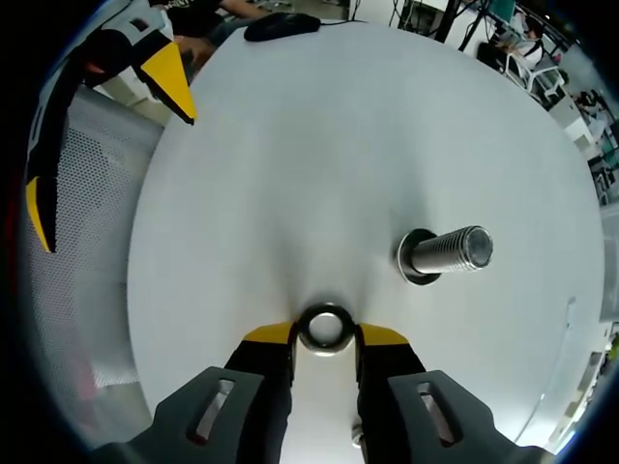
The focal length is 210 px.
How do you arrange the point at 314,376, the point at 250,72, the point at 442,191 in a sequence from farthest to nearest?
the point at 250,72, the point at 442,191, the point at 314,376

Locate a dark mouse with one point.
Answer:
[280, 25]

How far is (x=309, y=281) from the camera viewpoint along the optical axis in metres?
0.13

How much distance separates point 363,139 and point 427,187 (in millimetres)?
62

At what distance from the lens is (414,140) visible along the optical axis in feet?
0.48

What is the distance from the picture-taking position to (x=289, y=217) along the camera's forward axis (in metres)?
0.14

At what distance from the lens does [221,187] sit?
141 millimetres

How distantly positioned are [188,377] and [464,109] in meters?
0.38

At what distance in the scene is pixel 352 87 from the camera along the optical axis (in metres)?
0.16

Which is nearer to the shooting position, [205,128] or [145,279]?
[145,279]

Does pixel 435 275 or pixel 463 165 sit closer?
pixel 435 275

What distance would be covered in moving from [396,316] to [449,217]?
84 millimetres

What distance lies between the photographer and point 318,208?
136 mm

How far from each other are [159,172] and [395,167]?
0.692 feet

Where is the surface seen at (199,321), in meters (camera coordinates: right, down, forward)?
(-0.086, 0.062, 0.123)

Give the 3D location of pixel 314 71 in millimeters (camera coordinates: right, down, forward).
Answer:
(-3, -172, 164)

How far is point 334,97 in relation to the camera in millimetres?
155

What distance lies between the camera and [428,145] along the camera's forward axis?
0.14m
